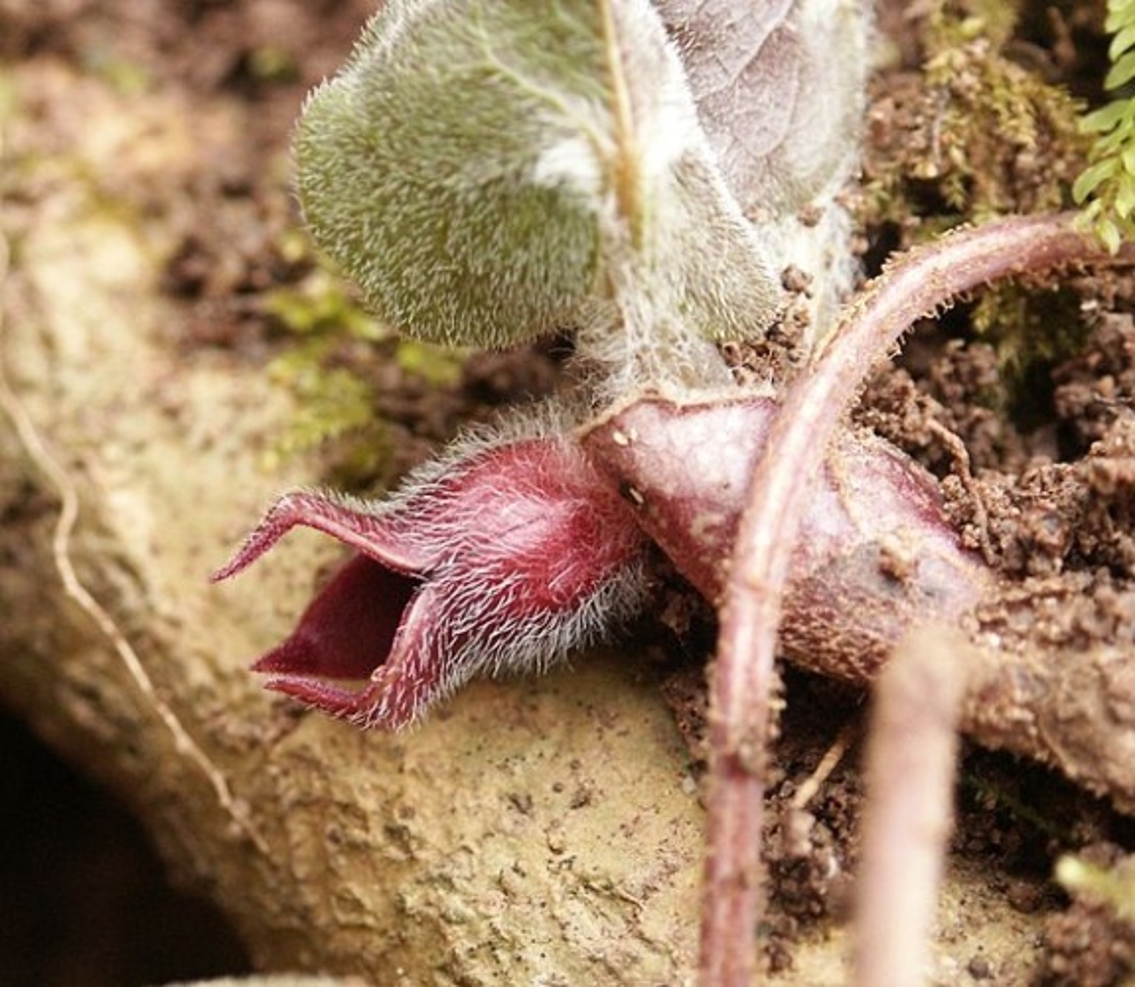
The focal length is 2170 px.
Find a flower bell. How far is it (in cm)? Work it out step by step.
Location: (454, 577)
Opposite edges: (253, 668), (628, 514)
Size in pixels = √((628 - 253)² + (668 - 514)²) = 405 px
Physical size ≈ 1.4 cm
Depth = focal length · physical size / size in pixels = 2170 · 1.4 / 405 = 7.5 cm
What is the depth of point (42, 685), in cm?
9.5
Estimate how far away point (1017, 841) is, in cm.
7.1
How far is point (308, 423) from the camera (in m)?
0.088
